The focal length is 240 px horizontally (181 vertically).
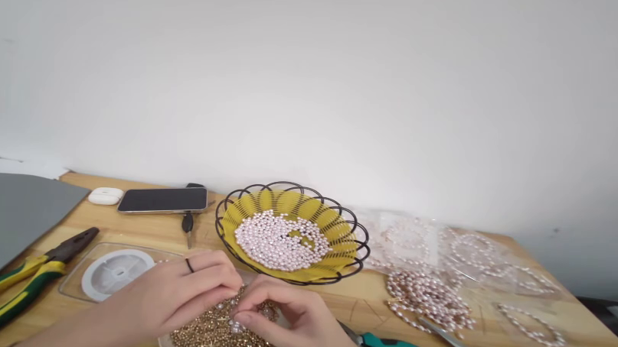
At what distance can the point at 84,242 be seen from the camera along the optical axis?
0.802 feet

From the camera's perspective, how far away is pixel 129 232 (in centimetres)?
29.4

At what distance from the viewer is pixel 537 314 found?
0.412 meters

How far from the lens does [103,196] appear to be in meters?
0.316

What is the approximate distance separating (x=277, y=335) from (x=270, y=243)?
0.167 metres

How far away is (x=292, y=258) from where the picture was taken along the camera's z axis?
1.070 feet

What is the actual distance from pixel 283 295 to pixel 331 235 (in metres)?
0.190

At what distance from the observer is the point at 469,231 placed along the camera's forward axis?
0.546 metres

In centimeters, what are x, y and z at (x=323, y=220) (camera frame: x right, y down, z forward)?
(2.1, 10.3, 40.9)

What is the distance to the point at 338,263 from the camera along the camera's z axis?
1.096 feet

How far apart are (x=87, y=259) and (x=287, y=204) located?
31.4 cm

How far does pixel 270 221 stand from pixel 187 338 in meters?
0.225

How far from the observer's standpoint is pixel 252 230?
35.3 centimetres

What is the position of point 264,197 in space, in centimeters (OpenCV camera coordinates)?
(-7.6, 5.5, 40.7)

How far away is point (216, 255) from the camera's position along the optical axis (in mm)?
189

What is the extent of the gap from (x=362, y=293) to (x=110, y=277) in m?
0.329

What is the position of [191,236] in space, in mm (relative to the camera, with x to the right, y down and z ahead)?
(-176, 129, 327)

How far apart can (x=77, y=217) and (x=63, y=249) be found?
0.090m
